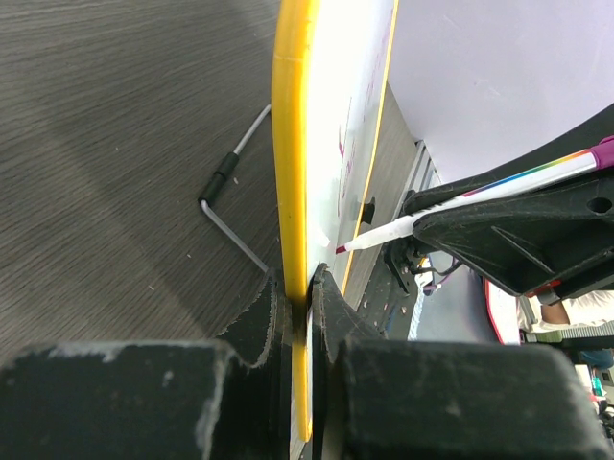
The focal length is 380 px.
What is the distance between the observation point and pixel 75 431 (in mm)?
29

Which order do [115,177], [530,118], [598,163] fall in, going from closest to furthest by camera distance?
[598,163] → [115,177] → [530,118]

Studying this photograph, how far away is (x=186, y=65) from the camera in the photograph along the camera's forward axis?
28.6 centimetres

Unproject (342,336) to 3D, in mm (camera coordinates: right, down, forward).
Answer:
(8, 23, 81)

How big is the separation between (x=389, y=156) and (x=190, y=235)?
1.411 feet

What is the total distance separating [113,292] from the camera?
0.200 m

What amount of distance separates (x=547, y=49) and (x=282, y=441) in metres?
0.755

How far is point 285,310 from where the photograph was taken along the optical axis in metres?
0.101

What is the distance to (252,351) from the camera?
71mm

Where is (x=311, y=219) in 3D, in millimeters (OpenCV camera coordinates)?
(1, -3, 108)

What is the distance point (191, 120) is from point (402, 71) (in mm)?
558

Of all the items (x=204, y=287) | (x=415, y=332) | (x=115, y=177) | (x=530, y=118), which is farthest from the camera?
(x=530, y=118)

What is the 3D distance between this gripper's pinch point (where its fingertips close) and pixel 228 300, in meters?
0.128

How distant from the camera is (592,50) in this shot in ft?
1.940

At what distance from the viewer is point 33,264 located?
17.3 centimetres

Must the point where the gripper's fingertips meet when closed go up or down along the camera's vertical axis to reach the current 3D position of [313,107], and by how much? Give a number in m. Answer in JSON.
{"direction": "up", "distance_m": 0.046}

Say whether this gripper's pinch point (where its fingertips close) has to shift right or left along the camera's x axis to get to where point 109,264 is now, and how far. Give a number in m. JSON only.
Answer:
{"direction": "left", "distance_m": 0.103}

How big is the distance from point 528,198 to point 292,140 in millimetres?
144

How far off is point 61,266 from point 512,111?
750 millimetres

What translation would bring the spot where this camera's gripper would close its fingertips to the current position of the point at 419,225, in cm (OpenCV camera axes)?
(5.7, -2.1, 3.3)

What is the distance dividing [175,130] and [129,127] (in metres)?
0.034

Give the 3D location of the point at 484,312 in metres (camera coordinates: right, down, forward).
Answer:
(0.396, 0.181, 0.837)

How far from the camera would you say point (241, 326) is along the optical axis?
0.088 meters

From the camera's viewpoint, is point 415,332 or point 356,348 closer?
point 356,348

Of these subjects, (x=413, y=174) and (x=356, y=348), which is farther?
(x=413, y=174)

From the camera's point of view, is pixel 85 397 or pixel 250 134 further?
pixel 250 134

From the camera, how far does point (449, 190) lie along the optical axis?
0.191 metres
